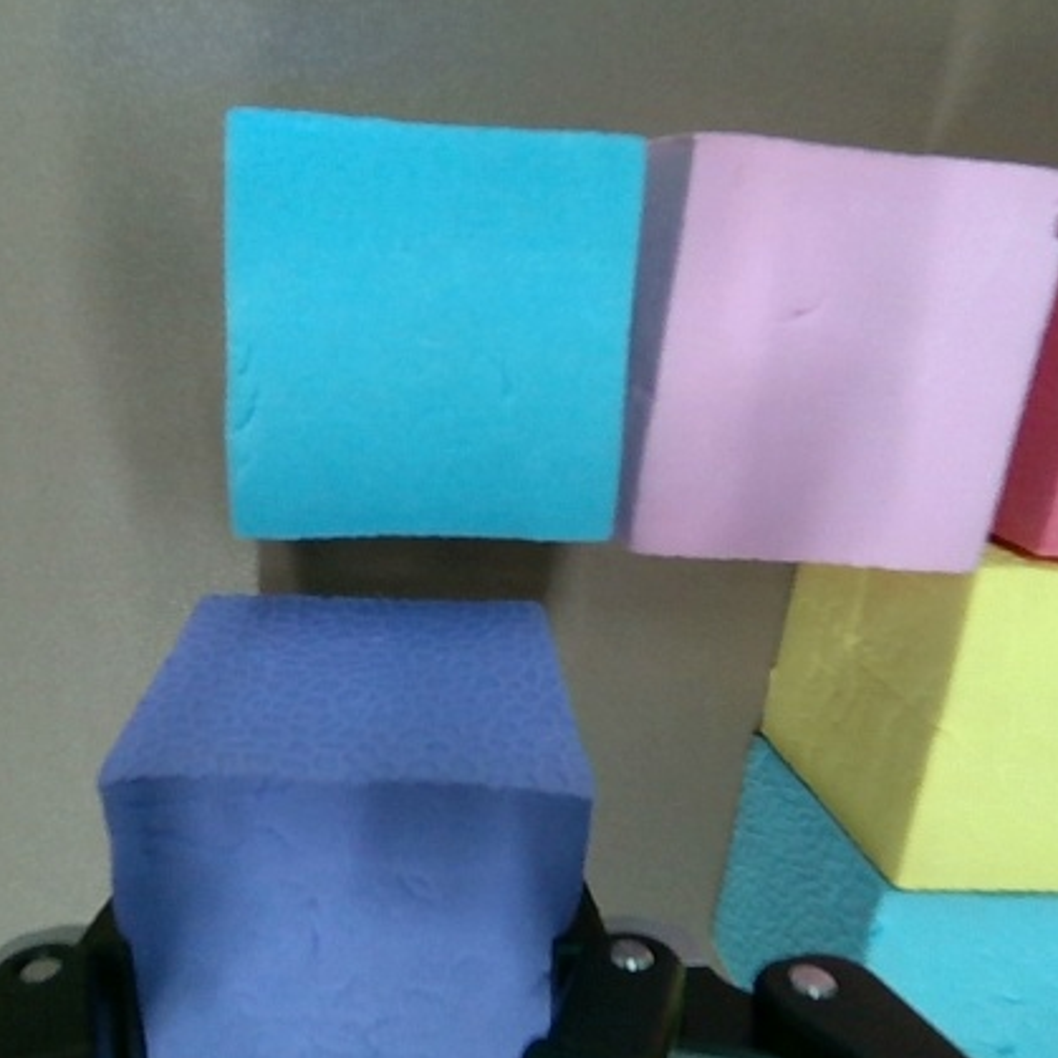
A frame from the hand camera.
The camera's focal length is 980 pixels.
Using the light blue block seen at (433, 273) as the anchor, which vertical direction in the image is the purple block seen at (349, 784)? Answer up or down.

down

Can you tell me if the light blue block seen at (433, 273) is too wide for a gripper that opens to 7 cm? (yes/no)

No

